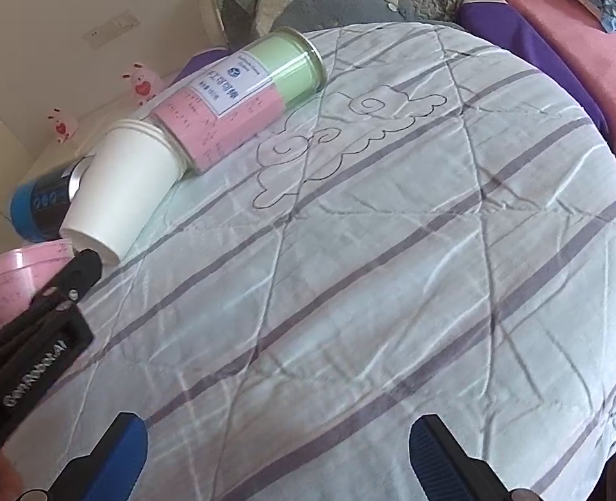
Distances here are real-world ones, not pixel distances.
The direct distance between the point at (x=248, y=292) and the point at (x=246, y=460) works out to 9.0 centimetres.
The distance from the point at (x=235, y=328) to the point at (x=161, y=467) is 7.9 centimetres.
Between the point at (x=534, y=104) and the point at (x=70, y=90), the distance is 183.4 centimetres.
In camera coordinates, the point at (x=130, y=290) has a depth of 24.7 centimetres.
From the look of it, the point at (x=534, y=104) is 24.0 centimetres from the camera.
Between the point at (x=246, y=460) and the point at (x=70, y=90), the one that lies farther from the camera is the point at (x=70, y=90).
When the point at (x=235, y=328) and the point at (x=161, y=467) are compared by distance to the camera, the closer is the point at (x=161, y=467).
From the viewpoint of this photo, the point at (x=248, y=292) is 20.8 centimetres away.
